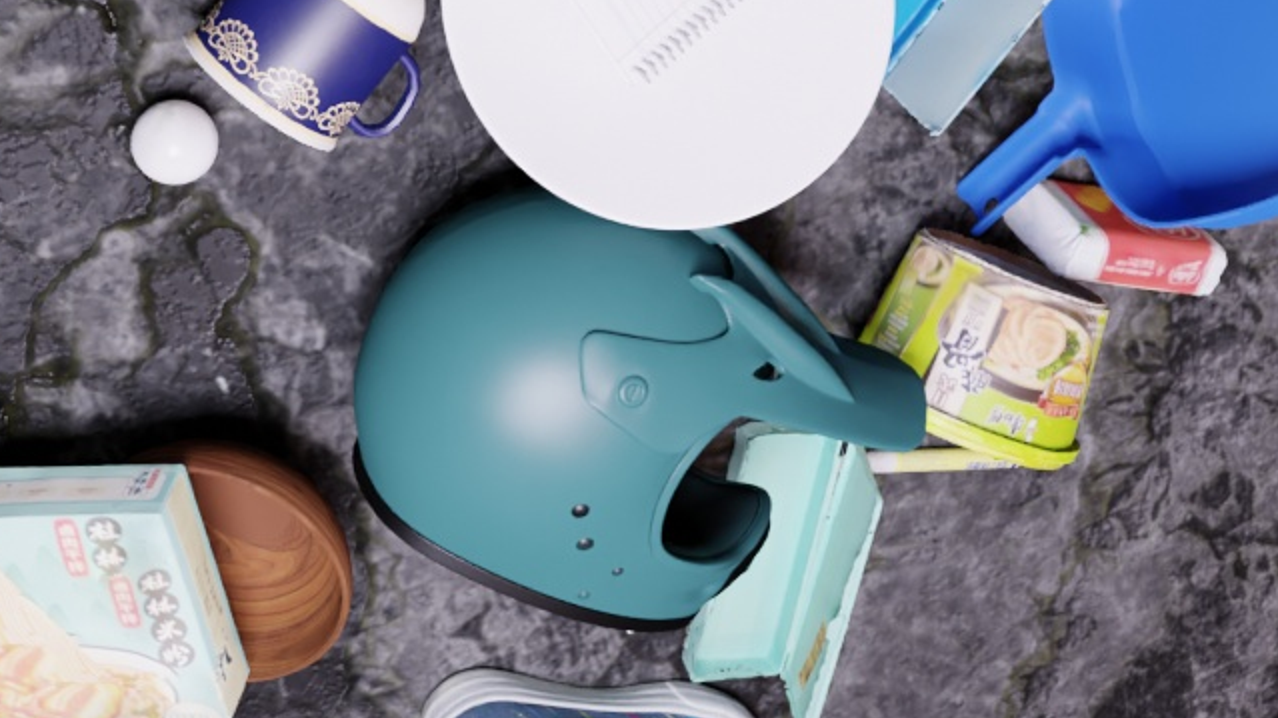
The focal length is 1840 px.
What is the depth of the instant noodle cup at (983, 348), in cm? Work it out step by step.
Edges: (864, 326), (1085, 403)
Actual size parallel to the image plane ~ 13.5 cm
Apparent size = sqrt((1085 - 864)**2 + (403 - 326)**2) = 234 px
Depth = focal length * actual size / apparent size = 1840 * 13.5 / 234 = 106.2 cm
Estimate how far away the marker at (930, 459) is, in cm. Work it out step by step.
Edges: (868, 464), (1007, 459)
Actual size parallel to the image plane ~ 8.8 cm
Apparent size = sqrt((1007 - 868)**2 + (464 - 459)**2) = 139 px
Depth = focal length * actual size / apparent size = 1840 * 8.8 / 139 = 116.5 cm
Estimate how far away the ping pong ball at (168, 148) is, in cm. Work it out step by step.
Edges: (128, 142), (220, 142)
Actual size parallel to the image plane ~ 4.4 cm
Apparent size = 220 - 128 = 92 px
Depth = focal length * actual size / apparent size = 1840 * 4.4 / 92 = 88.0 cm
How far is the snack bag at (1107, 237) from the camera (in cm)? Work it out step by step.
Edges: (1014, 203), (1214, 289)
Actual size parallel to the image plane ~ 13.0 cm
Apparent size = sqrt((1214 - 1014)**2 + (289 - 203)**2) = 218 px
Depth = focal length * actual size / apparent size = 1840 * 13.0 / 218 = 109.7 cm
